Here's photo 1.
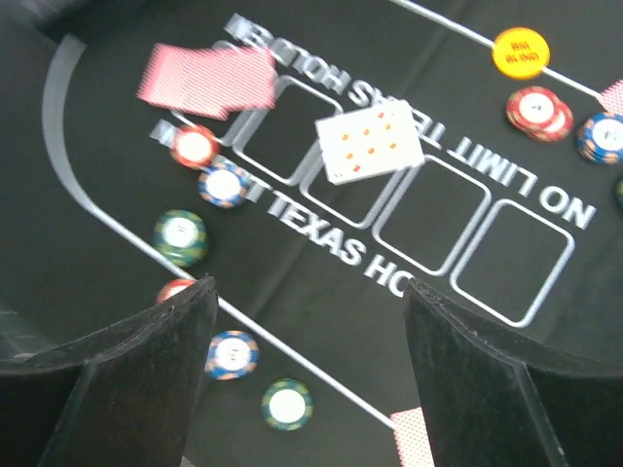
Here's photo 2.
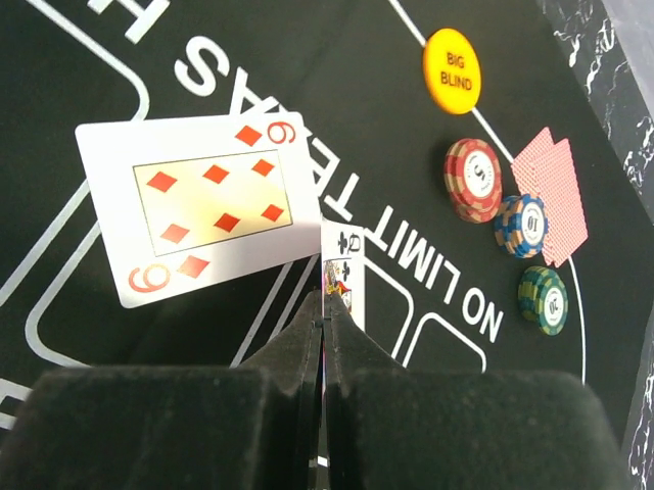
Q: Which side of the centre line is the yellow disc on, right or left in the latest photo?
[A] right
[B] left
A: A
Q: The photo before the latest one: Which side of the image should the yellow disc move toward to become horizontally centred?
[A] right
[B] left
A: B
